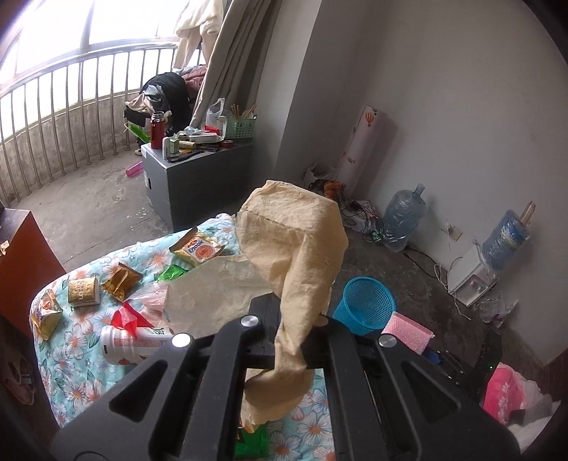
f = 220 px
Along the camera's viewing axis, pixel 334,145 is 166 cm out.
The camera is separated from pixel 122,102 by 133 cm.
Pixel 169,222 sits 106 cm from the camera.
